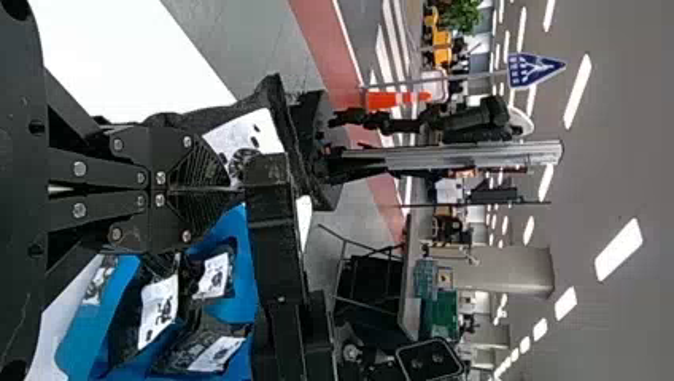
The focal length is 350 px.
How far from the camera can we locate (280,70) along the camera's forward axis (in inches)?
87.00

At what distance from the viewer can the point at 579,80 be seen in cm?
461.1

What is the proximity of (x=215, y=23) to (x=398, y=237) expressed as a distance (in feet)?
16.298

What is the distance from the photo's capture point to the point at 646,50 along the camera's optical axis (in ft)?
10.533

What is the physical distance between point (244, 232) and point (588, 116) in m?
5.306

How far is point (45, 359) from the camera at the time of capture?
301mm

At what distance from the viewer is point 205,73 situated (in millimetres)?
494

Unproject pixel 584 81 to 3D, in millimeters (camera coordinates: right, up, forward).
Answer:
(3276, 1431, 4522)

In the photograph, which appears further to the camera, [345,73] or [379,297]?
[345,73]

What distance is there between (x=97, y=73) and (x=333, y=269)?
2.812m

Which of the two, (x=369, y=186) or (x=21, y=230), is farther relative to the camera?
(x=369, y=186)

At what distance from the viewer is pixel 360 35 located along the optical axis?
3.938 m

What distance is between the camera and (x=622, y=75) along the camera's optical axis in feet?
11.893

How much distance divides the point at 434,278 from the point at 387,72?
12.193ft

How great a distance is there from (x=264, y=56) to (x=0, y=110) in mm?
2119

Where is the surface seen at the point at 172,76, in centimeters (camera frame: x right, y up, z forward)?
(-21.1, 14.4, 43.8)

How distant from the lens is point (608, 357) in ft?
12.184

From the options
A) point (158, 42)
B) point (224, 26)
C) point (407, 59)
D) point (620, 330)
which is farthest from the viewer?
point (407, 59)

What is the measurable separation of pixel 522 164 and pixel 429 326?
1921 mm

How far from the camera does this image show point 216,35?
5.403 ft

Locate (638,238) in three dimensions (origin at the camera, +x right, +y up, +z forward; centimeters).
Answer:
(283.4, -47.0, 320.9)

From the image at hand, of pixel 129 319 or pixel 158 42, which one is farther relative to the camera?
pixel 158 42

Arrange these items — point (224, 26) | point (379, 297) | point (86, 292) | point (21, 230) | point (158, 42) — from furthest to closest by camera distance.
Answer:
point (379, 297) > point (224, 26) > point (158, 42) > point (86, 292) > point (21, 230)
